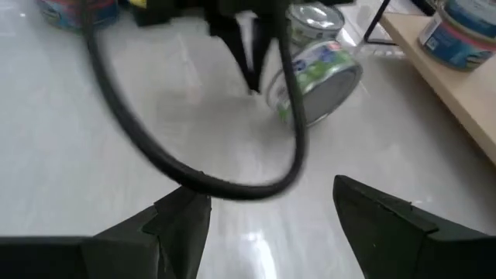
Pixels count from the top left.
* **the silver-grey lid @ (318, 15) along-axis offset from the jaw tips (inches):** 11
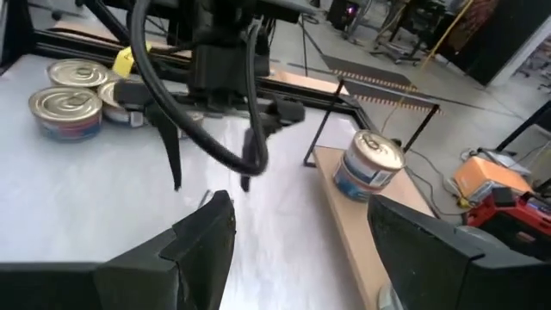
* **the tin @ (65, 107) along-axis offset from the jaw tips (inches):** 11
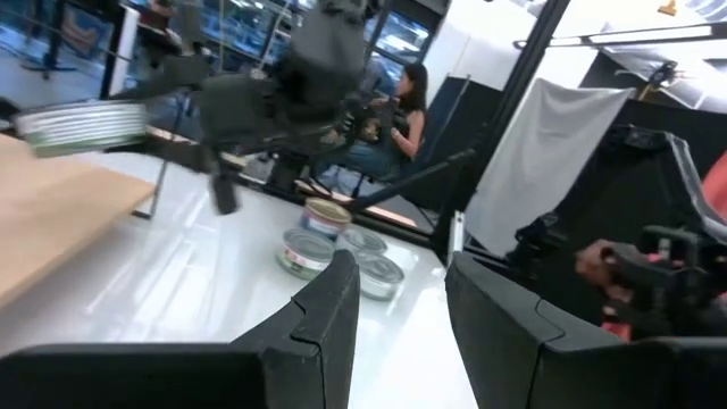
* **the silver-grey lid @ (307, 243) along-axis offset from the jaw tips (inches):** 15
